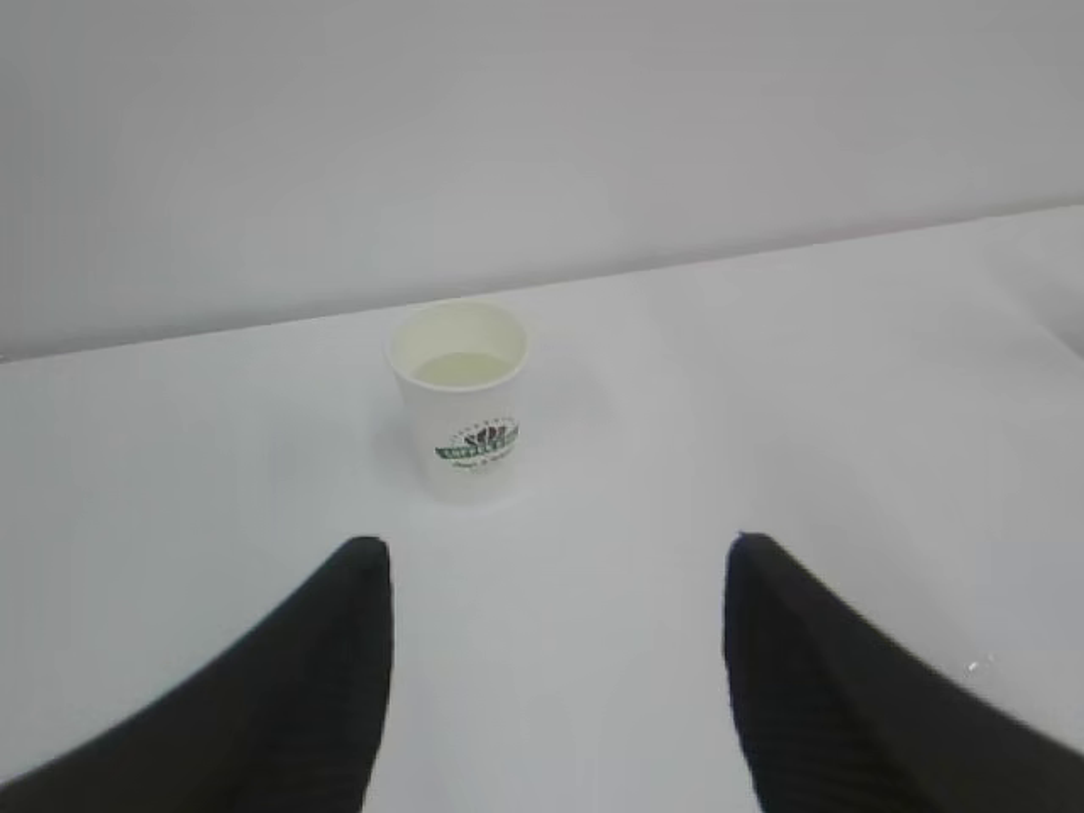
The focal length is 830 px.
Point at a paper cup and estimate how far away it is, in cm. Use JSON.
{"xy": [458, 356], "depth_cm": 52.4}
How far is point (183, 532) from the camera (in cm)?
51.8
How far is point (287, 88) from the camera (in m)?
0.569
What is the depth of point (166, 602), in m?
0.479
